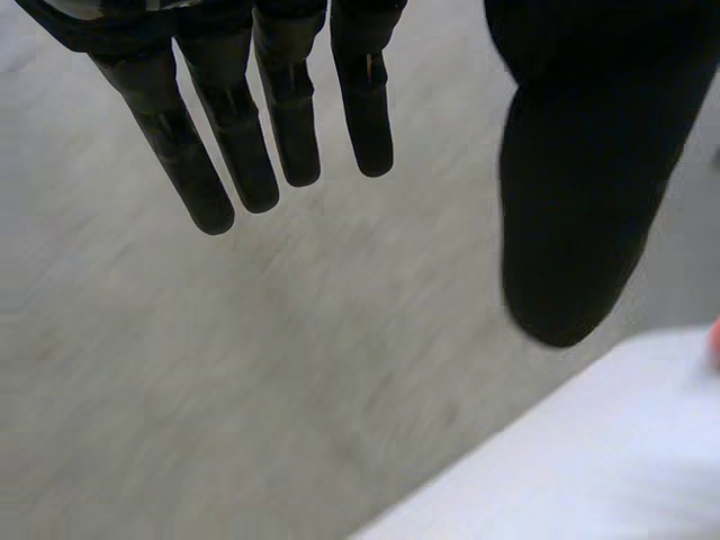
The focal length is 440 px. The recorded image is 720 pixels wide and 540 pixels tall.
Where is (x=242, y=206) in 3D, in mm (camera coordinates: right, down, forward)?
(-177, -101, 660)

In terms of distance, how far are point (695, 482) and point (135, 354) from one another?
24.84 inches

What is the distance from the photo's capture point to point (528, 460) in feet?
1.94

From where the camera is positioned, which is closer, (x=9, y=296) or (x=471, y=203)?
(x=9, y=296)

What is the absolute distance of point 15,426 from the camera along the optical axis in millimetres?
506

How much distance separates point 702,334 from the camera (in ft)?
2.36

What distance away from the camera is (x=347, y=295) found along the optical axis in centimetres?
68.8

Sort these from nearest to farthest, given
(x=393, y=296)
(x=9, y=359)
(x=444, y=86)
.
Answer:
1. (x=9, y=359)
2. (x=393, y=296)
3. (x=444, y=86)

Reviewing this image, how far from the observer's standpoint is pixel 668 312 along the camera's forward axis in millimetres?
941

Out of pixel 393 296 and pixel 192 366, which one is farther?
pixel 393 296

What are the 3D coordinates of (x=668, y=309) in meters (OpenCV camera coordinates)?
(0.662, 0.078, 0.942)

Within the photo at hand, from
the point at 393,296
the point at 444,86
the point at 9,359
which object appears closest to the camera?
the point at 9,359

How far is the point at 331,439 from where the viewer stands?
0.63 m

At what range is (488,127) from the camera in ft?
2.85

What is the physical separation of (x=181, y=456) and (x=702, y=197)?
49.30 inches

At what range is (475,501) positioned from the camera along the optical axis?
0.55 m

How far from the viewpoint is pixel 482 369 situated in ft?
2.45

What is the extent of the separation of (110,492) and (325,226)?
451mm

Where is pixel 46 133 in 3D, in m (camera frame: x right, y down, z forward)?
(-0.420, -0.188, 0.584)

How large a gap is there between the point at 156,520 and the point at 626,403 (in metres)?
0.64

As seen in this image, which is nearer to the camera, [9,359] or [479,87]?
[9,359]

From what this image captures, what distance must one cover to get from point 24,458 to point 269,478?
0.936 feet

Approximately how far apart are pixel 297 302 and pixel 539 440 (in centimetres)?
40.4
